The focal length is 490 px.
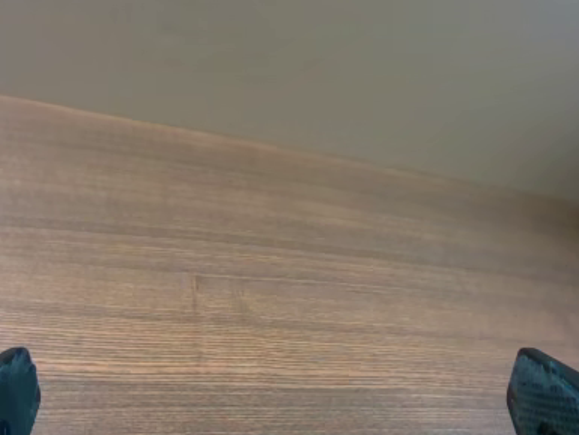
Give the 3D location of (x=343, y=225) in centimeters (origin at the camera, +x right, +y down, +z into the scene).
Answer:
(5.7, 0.8, 52.3)

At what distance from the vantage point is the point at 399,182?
2.207 ft

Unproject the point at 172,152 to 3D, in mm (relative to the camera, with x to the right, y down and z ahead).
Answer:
(-132, -73, 542)

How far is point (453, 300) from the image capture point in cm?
46.8

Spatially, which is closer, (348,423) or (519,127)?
(348,423)

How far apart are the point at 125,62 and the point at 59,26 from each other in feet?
0.250

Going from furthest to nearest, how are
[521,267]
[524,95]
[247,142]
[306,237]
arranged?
[524,95]
[247,142]
[521,267]
[306,237]

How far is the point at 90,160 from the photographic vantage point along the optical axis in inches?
18.85

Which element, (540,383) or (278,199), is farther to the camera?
(278,199)

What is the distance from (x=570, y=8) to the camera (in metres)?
0.625

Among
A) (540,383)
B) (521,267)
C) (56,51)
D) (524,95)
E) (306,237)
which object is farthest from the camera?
(524,95)

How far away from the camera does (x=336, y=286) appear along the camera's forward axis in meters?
0.428

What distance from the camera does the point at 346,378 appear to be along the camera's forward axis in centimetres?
34.4

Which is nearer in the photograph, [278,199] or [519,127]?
[278,199]

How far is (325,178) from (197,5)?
249 mm

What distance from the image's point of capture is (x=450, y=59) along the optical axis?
0.631m

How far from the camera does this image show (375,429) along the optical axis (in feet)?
1.032

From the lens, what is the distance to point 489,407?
1.192 feet

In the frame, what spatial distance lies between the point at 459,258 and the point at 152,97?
0.399 m

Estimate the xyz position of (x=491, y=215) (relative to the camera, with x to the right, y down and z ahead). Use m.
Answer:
(0.276, -0.003, 0.675)

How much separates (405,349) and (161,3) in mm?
428

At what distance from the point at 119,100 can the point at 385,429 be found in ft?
1.500

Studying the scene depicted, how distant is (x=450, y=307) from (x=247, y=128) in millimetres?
331
